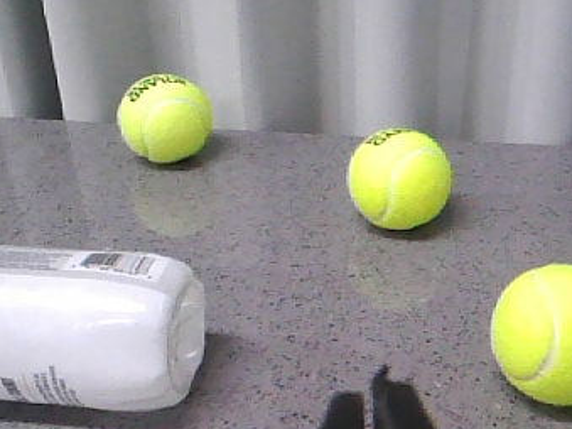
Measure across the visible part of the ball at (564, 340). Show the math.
Actual size ≈ 6.4 cm
Endpoints: (564, 264), (564, 404)
Size in the image = 404 − 264 = 140 px
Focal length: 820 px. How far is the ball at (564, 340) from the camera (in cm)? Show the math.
Depth = focal length × actual size / size in the image = 820 × 6.4 / 140 = 37.5 cm
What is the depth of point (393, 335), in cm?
44.5
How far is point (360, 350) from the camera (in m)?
0.433
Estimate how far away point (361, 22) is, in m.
0.655
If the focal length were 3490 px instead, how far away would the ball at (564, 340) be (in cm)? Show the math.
Depth = focal length × actual size / size in the image = 3490 × 6.4 / 140 = 159.5 cm
